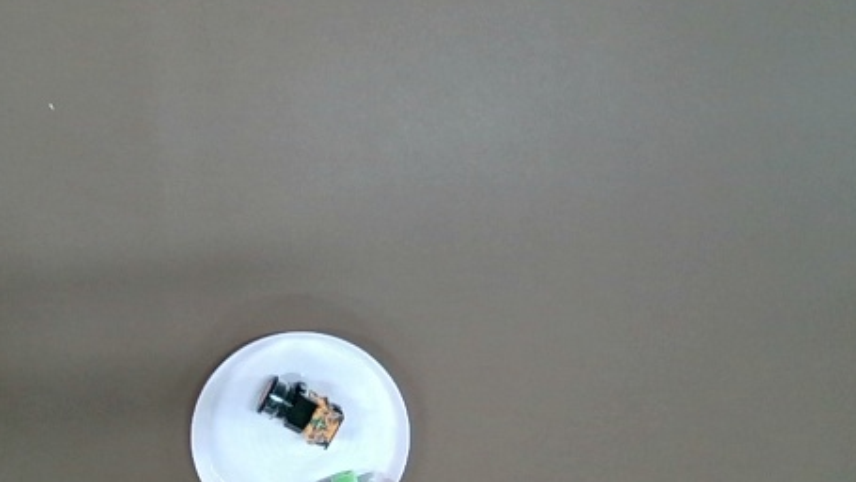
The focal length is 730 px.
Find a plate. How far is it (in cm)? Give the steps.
Location: (249, 456)
Edges: (192, 436), (409, 436)
Size in the image = 409 - 192 = 217 px
Real size ≈ 18.5 cm
Distance = focal length · real size / size in the image = 730 · 18.5 / 217 = 62.2 cm
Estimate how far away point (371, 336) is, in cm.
62.5
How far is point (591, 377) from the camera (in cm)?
63.8
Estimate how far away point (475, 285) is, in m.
0.622
